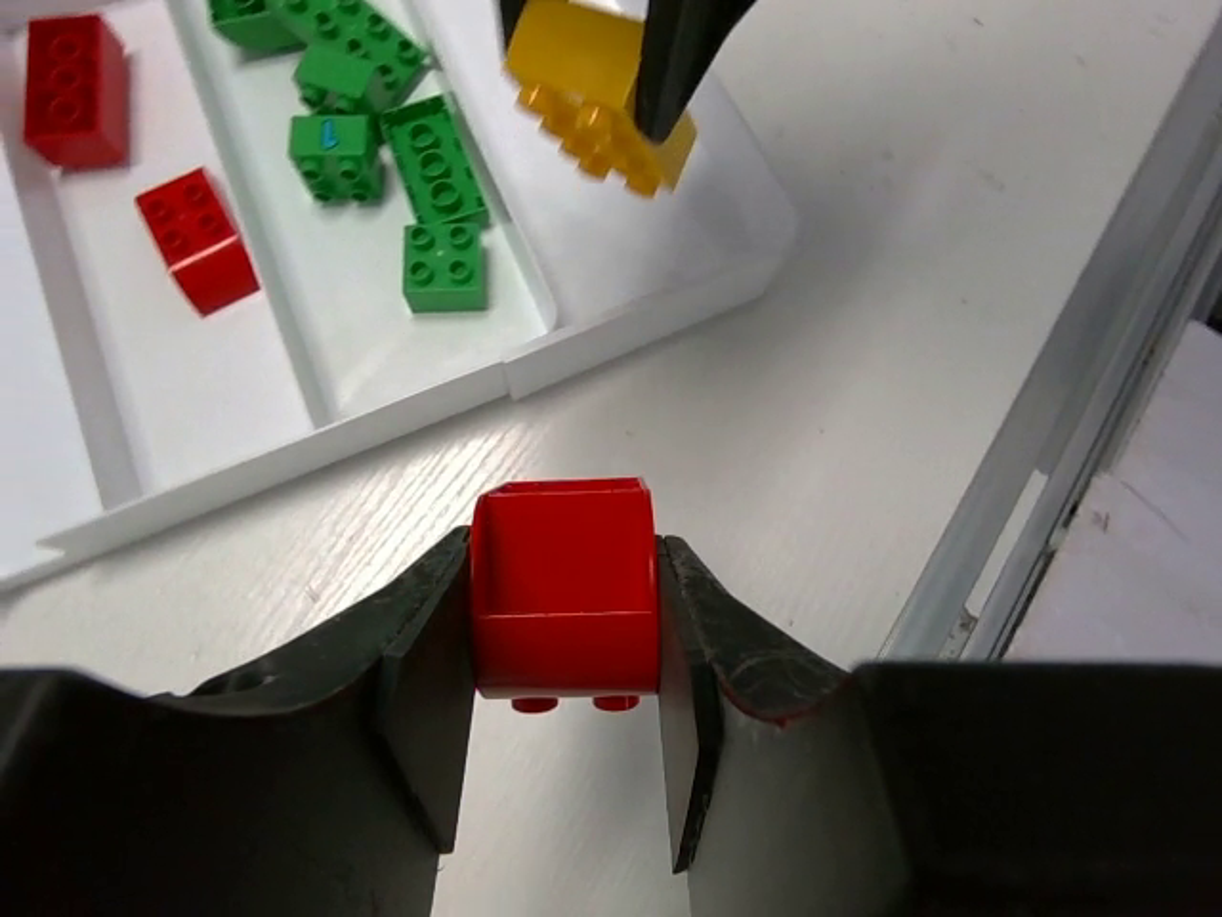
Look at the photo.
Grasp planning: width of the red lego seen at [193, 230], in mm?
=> 31 mm
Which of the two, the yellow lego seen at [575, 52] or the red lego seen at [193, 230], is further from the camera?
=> the red lego
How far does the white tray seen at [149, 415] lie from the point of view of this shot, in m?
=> 0.310 m
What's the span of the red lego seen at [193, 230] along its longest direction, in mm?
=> 57 mm
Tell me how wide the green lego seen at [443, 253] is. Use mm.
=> 32 mm
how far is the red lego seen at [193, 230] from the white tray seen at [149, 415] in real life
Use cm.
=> 7.9 cm
